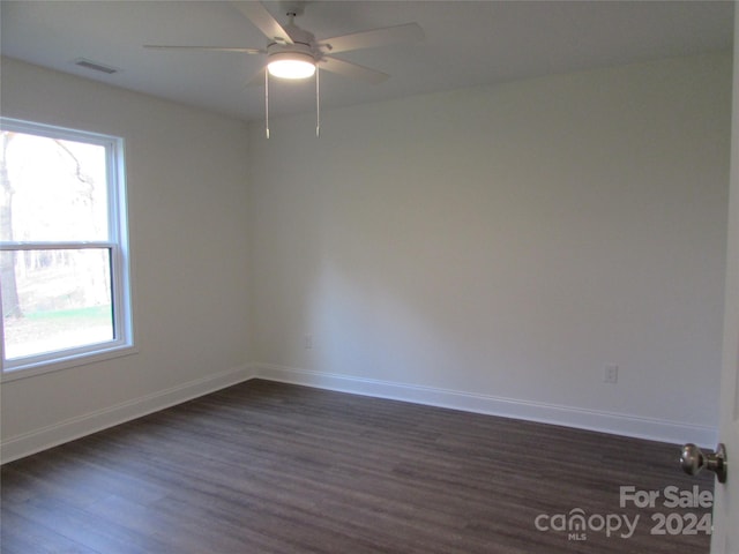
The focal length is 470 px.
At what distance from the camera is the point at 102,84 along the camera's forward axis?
11.6 feet

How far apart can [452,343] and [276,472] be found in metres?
1.78

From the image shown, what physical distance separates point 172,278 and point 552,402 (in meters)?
3.31

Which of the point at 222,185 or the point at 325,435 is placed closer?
the point at 325,435

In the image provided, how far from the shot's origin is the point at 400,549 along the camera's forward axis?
7.19 feet

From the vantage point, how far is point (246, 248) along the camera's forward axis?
493 cm

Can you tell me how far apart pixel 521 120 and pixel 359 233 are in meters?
1.65

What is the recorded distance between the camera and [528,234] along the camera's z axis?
3652 mm

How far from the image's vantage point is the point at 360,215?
432 centimetres

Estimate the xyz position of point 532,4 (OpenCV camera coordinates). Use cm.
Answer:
(82, -137, 238)

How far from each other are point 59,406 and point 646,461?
399 centimetres

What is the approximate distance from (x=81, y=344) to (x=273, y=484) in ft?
6.31

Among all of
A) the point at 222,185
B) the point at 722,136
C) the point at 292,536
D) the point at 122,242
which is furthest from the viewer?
the point at 222,185

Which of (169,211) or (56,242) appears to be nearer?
(56,242)

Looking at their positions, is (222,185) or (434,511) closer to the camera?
(434,511)

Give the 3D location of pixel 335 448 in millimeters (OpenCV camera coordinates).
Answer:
(-234, 1180, 3264)

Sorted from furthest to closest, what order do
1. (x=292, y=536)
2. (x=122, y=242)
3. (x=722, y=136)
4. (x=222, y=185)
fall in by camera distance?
(x=222, y=185) → (x=122, y=242) → (x=722, y=136) → (x=292, y=536)

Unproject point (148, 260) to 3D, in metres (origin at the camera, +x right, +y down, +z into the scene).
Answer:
(-1.84, -0.14, 3.94)

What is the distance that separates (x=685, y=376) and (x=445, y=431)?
169 cm

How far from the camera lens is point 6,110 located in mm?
3023

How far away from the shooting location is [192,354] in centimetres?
436

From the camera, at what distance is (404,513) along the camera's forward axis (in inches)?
98.0

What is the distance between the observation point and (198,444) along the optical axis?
11.0 feet
